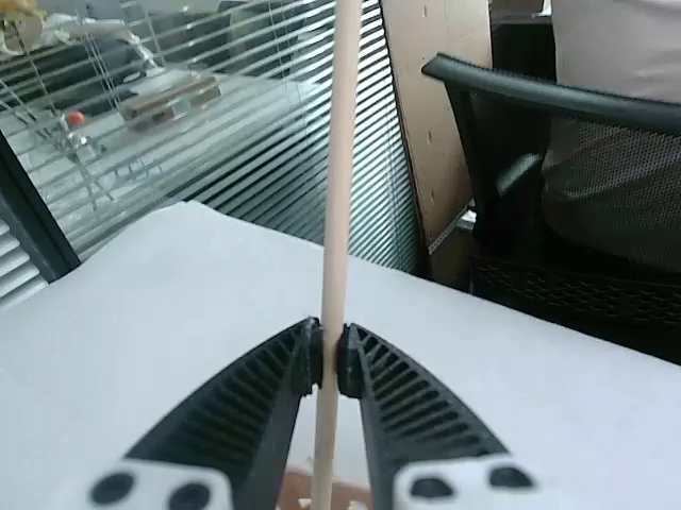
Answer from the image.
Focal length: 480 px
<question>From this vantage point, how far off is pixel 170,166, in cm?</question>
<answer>69.7</answer>
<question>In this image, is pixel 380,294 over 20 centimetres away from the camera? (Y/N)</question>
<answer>Y</answer>
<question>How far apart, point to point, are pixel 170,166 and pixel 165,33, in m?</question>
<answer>0.175</answer>
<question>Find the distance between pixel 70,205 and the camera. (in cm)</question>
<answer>60.0</answer>
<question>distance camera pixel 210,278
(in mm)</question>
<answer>540</answer>
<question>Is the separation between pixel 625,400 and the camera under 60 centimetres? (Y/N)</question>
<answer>Y</answer>
